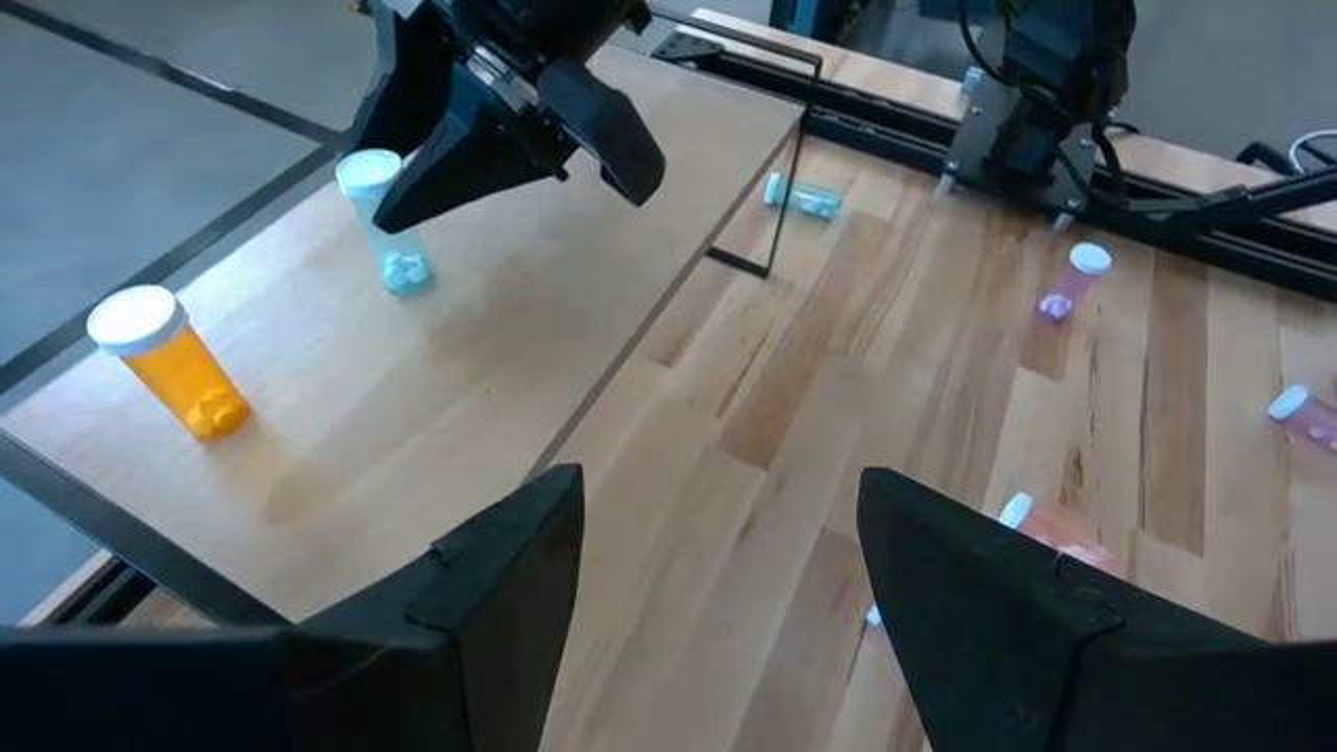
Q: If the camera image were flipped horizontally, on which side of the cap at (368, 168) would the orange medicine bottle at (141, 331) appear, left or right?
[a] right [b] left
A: a
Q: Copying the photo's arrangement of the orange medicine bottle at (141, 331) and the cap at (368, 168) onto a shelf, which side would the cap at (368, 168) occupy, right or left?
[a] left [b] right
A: b
